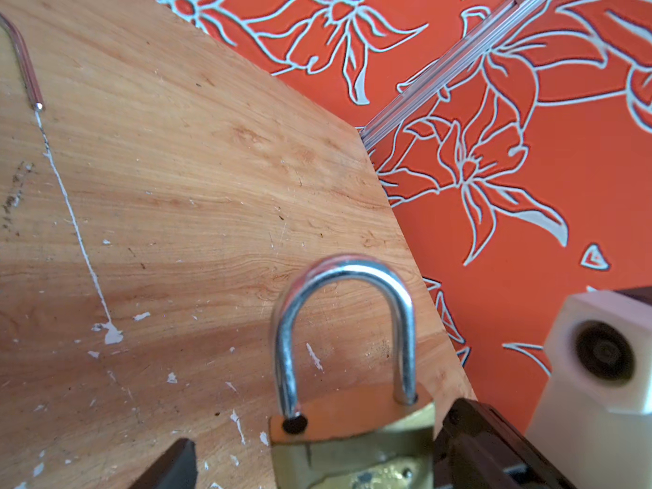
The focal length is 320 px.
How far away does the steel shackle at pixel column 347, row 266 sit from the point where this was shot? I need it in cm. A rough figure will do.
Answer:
Around 8 centimetres.
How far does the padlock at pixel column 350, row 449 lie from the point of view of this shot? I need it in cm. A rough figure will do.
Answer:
9 centimetres from the camera.
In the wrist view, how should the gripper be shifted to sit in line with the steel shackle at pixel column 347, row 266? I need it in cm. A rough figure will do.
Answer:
The offset is 1 centimetre right and 5 centimetres up.
